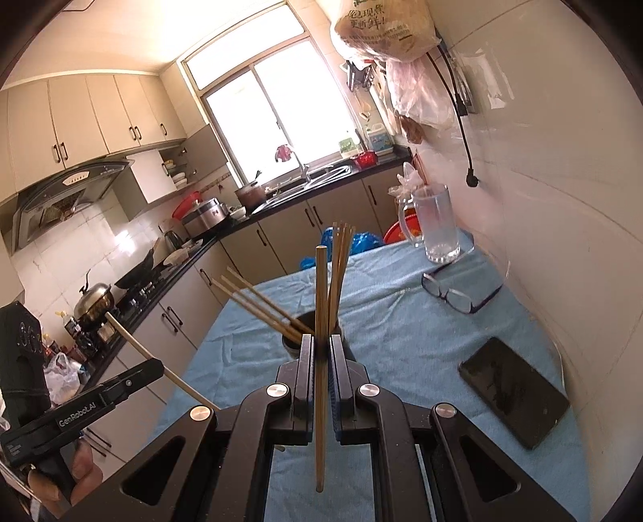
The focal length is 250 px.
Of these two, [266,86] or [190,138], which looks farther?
[190,138]

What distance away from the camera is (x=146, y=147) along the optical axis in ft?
4.391

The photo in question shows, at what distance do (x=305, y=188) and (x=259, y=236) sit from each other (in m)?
0.454

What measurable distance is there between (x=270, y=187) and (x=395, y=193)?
125.7 cm

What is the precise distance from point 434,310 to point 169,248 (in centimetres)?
201.8

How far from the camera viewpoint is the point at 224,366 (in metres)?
0.484

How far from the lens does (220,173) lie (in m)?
1.952

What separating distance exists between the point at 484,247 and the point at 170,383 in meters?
1.463

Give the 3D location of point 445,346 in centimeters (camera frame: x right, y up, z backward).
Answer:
(18.7, -10.1, -31.6)

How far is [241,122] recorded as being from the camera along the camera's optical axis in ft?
5.868

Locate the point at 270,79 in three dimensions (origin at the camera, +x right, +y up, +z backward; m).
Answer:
(-0.397, 1.670, -1.556)

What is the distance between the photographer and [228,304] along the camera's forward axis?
740mm

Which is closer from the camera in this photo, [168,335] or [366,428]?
[366,428]

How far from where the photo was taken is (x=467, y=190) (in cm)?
65.7

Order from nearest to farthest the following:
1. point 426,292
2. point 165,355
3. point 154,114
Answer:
point 426,292
point 165,355
point 154,114

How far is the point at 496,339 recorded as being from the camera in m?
0.269

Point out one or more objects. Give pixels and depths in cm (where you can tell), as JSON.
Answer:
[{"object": "glass mug", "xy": [436, 225]}, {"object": "holder", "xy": [290, 345], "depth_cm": 32.1}, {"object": "black phone", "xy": [515, 392], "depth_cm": 19.7}]

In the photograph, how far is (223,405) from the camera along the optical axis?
38.4cm
